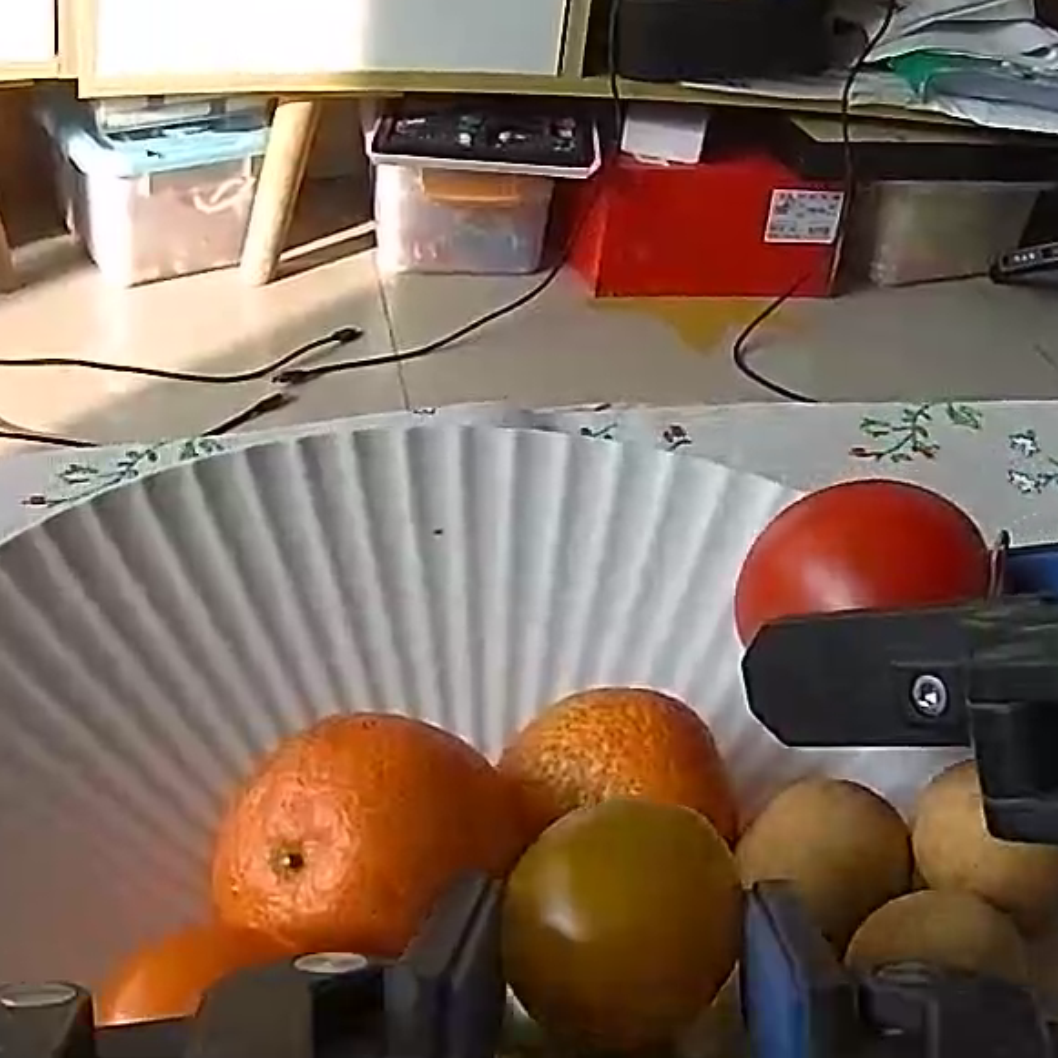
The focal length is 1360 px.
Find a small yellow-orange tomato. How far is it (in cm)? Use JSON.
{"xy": [620, 927], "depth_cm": 13.7}
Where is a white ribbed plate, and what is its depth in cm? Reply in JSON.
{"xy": [152, 590], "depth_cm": 21.4}
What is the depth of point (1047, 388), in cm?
113.0
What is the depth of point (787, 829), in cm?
19.1
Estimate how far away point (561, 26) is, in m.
0.985
